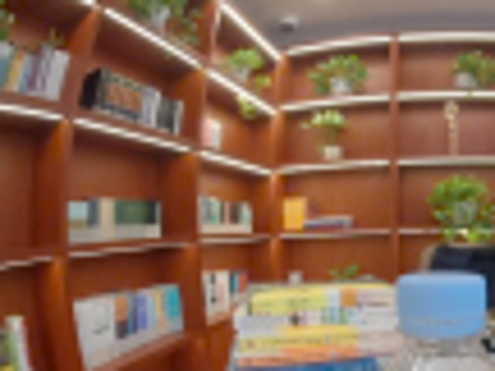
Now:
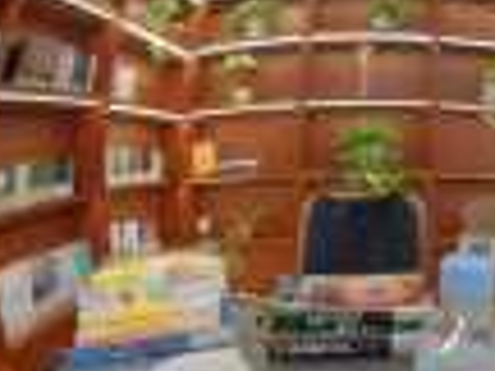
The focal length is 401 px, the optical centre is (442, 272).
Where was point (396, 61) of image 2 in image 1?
[482, 118]
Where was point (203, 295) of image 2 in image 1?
[383, 320]
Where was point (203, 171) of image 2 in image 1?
[295, 226]
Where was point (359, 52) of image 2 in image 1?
[446, 111]
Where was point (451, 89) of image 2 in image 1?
out of view
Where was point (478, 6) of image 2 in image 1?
out of view
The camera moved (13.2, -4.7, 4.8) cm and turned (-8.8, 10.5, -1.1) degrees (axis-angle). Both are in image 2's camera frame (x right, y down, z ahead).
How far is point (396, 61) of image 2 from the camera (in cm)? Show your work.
Same point in image 1: (482, 118)
Lens distortion: too large to triangulate
Depth ≈ 227.9 cm
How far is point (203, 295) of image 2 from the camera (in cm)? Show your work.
Same point in image 1: (383, 320)
Lens distortion: too large to triangulate
Depth ≈ 43.2 cm
